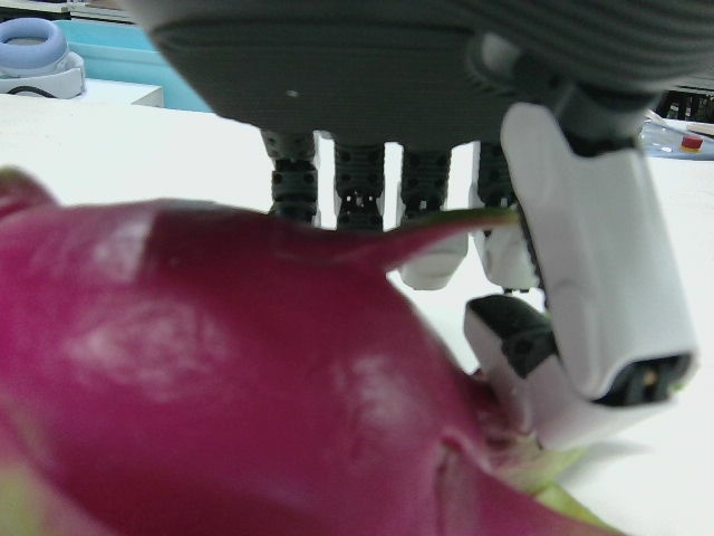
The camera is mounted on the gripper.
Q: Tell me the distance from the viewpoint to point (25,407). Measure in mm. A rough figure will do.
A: 85 millimetres.
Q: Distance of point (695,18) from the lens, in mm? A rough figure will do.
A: 61 millimetres.
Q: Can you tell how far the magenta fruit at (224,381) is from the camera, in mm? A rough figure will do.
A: 86 millimetres.
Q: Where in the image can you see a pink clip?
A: I don't see a pink clip.
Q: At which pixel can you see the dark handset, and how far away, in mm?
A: This image doesn't seem to have a dark handset in it.
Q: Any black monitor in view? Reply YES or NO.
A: NO.
